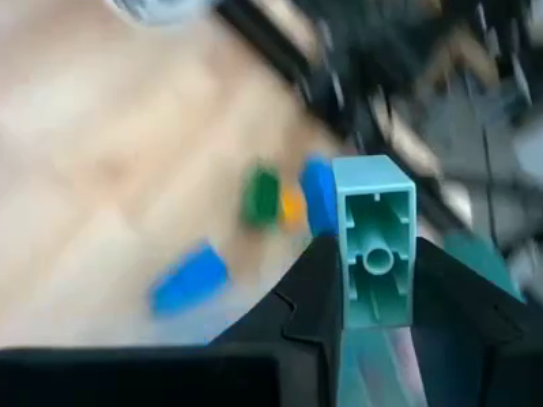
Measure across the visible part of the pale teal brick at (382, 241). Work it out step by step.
True size ≈ 1.6 cm
Opposite edges: (340, 244), (416, 239)
Size in the image = √((416 - 340)² + (244 - 239)²) = 76 px
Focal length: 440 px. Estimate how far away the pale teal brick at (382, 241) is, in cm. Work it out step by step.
Distance from the camera = focal length · true size / size in the image = 440 · 1.6 / 76 = 9.3 cm
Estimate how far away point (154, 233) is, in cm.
35.8
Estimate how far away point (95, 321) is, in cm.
29.4
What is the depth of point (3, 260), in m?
0.273
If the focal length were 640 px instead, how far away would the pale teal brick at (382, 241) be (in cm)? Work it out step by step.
Distance from the camera = focal length · true size / size in the image = 640 · 1.6 / 76 = 13.5 cm
